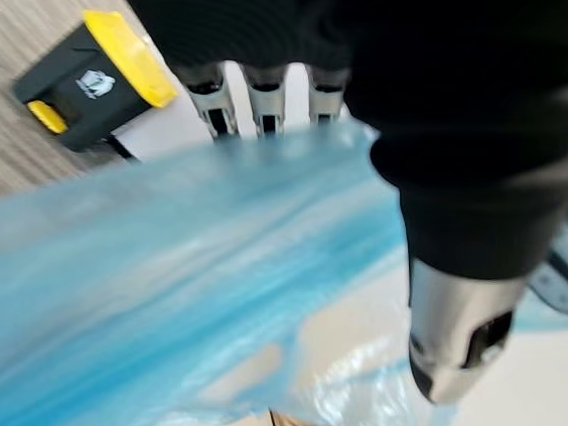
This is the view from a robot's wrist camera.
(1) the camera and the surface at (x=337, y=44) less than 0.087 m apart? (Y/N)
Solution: Y
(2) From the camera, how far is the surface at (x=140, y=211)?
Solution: Approximately 0.188 m
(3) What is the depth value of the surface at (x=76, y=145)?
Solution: Approximately 1.053 m
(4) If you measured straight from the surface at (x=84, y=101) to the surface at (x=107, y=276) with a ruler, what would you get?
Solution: Approximately 1.099 m
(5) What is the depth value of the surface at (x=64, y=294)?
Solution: Approximately 0.123 m
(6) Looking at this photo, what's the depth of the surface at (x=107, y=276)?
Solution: Approximately 0.129 m
